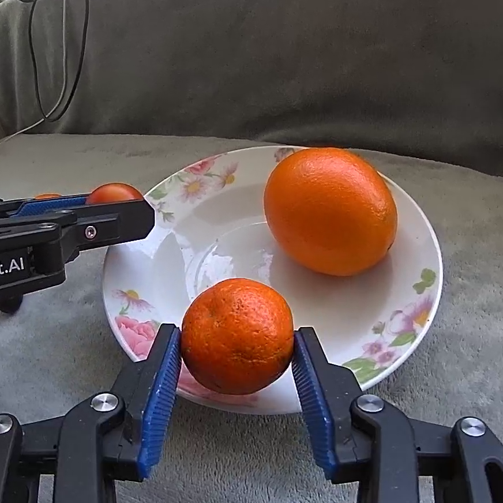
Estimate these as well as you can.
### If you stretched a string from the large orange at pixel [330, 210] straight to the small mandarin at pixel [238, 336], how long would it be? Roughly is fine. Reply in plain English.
The real-world distance between the large orange and the small mandarin is approximately 8 centimetres.

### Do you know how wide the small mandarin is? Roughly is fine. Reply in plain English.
From the image, the width of the small mandarin is estimated at 4 centimetres.

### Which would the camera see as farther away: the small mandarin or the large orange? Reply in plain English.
Between the large orange and the small mandarin, the one that lies farther from the camera is the large orange.

